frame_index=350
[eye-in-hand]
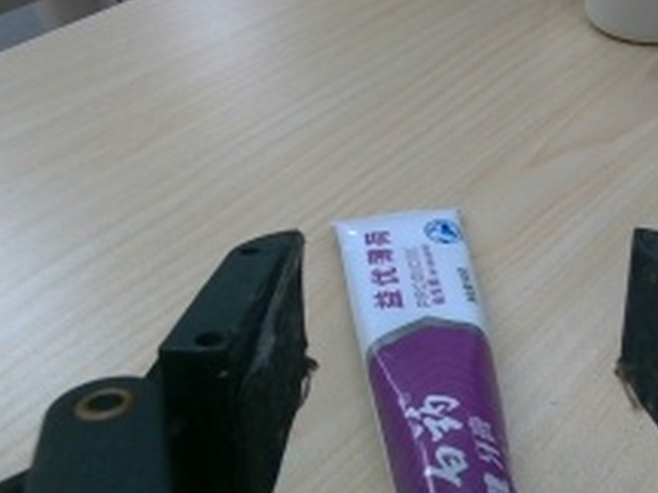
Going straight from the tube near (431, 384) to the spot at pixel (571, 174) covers 124 mm.
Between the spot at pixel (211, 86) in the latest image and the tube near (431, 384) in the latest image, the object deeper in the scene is the spot at pixel (211, 86) in the latest image.
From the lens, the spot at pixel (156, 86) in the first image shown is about 359 mm away.
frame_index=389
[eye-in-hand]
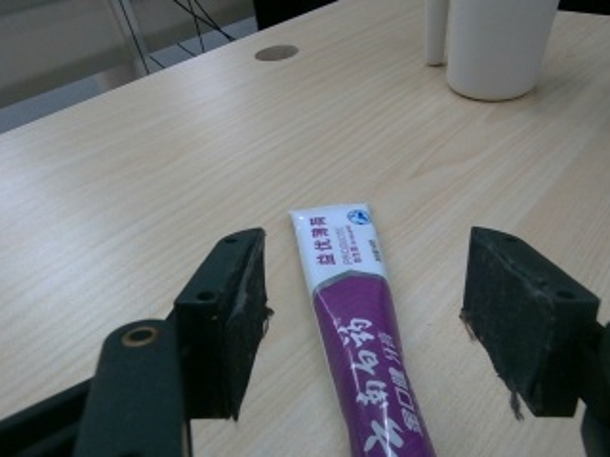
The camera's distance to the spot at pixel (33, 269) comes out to 239 mm.
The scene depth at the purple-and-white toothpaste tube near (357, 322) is 150 mm.
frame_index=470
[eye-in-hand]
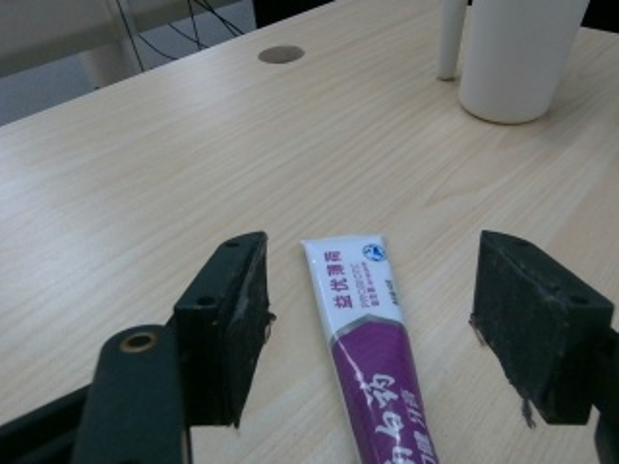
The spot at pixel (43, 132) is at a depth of 361 mm.
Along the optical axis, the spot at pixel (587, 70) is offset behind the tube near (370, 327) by 191 mm.
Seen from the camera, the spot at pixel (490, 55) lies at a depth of 279 mm.
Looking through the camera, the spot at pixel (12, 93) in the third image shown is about 1958 mm away.
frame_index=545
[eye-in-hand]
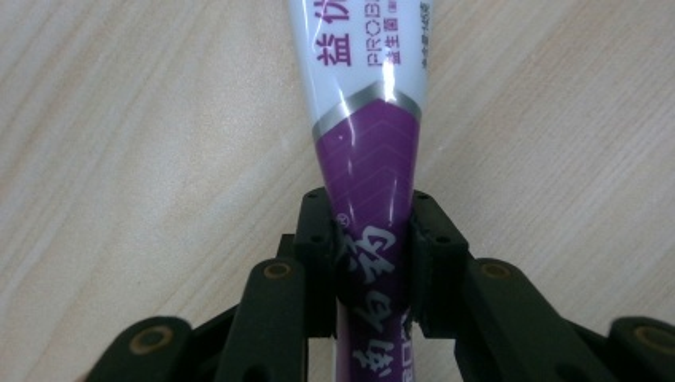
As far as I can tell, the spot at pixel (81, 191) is 111 mm from the camera.
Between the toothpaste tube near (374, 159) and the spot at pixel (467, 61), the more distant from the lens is the spot at pixel (467, 61).
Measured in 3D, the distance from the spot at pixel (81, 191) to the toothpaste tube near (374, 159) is 98 mm.
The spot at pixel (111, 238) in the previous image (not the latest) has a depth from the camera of 257 mm.
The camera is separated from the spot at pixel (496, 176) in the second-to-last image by 265 mm.
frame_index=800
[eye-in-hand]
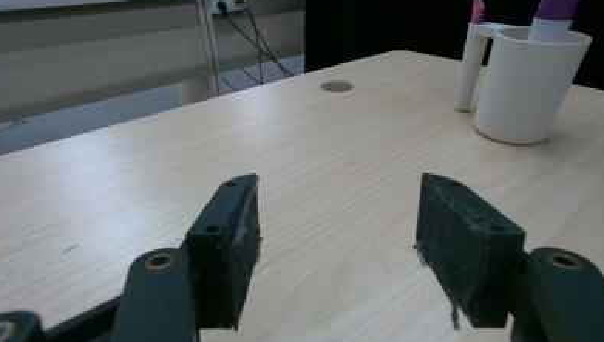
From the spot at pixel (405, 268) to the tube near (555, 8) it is 268 mm.
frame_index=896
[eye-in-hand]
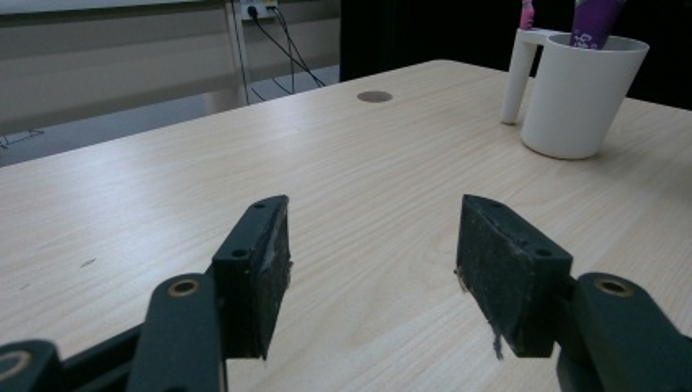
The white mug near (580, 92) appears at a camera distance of 290 mm.
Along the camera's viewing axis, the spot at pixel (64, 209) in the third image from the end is 111 mm out.
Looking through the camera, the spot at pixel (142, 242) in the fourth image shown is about 114 mm away.
